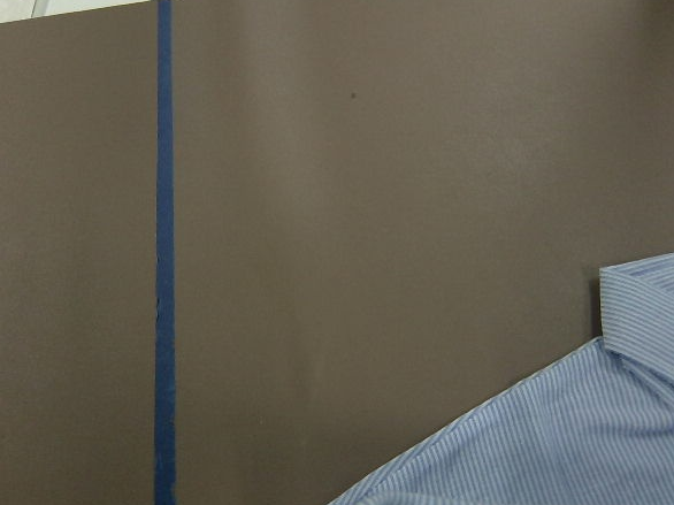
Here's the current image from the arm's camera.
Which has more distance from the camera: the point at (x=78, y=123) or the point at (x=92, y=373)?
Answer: The point at (x=78, y=123)
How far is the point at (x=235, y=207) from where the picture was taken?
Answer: 0.310 m
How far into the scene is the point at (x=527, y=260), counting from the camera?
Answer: 0.287 m
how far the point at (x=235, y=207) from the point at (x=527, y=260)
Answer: 0.165 m
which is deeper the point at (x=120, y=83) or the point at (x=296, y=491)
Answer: The point at (x=120, y=83)
